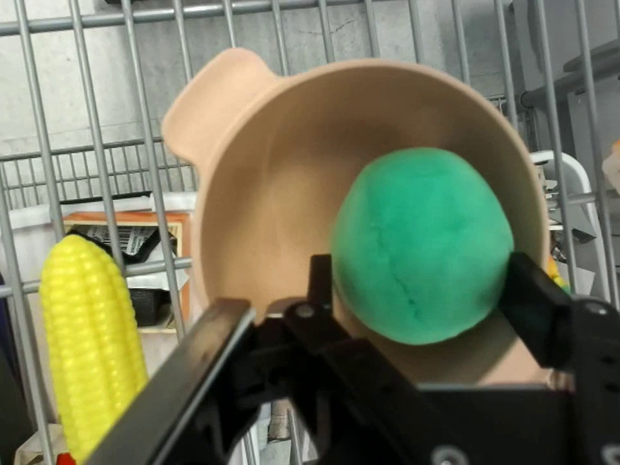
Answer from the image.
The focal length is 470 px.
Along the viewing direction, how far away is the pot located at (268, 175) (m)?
about 0.192 m
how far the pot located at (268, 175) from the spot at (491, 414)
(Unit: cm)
about 13.0 cm
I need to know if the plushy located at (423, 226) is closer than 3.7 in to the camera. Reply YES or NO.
NO
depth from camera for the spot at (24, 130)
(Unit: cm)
about 87.1 cm
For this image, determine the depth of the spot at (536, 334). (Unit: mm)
about 135 mm
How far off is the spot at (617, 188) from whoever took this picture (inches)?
about 8.1 in
